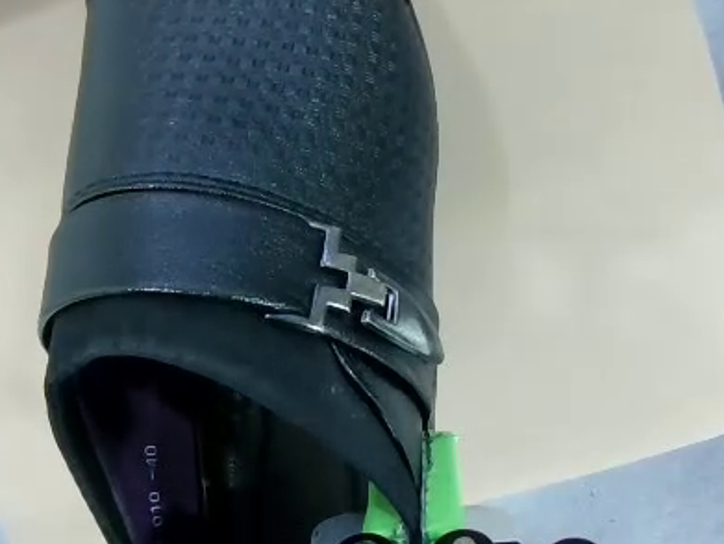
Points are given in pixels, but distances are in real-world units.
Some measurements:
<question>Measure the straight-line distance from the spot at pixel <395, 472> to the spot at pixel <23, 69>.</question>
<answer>Approx. 380 mm</answer>
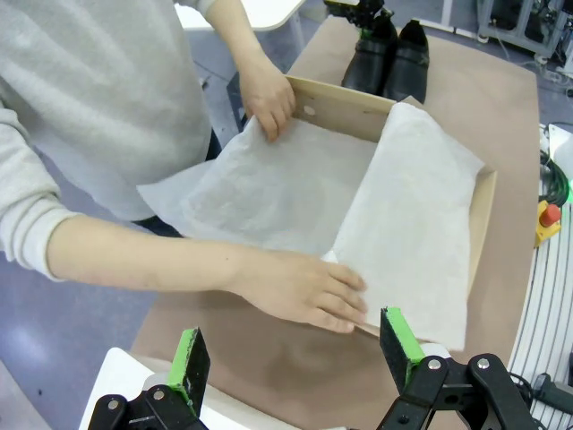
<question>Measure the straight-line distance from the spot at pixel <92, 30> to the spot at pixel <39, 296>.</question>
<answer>Approx. 2150 mm</answer>
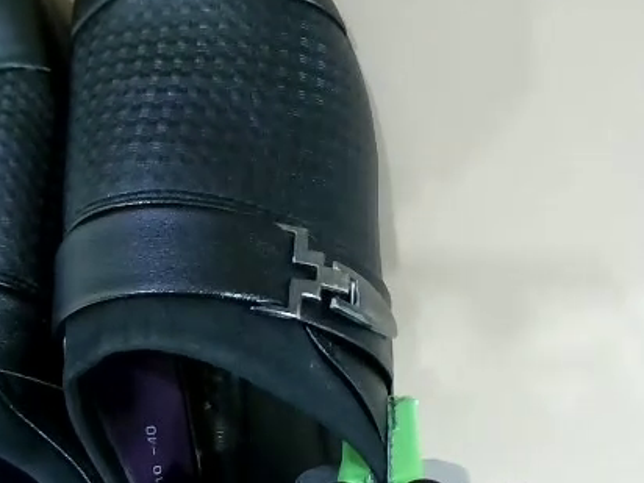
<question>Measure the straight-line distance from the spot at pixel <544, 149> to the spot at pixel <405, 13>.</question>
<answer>Approx. 69 mm</answer>
